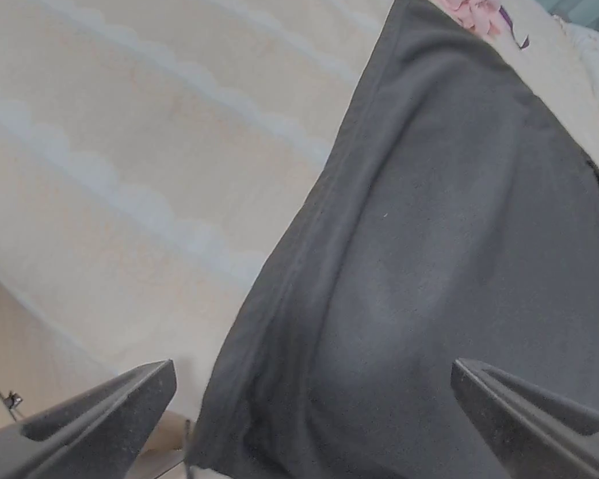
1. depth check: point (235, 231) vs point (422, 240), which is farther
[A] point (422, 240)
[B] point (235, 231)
[A] point (422, 240)
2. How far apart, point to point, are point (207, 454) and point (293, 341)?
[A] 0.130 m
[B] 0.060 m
[B] 0.060 m
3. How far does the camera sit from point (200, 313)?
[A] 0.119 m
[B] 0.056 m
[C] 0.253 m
[A] 0.119 m
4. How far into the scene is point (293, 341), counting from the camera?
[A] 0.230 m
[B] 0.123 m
[B] 0.123 m
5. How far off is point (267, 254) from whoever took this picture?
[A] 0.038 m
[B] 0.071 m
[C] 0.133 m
[C] 0.133 m
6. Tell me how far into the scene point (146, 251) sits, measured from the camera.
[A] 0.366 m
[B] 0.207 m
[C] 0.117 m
[C] 0.117 m
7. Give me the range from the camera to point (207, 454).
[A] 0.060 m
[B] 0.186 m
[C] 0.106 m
[C] 0.106 m
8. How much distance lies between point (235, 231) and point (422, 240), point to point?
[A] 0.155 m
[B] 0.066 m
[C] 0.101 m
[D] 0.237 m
[C] 0.101 m
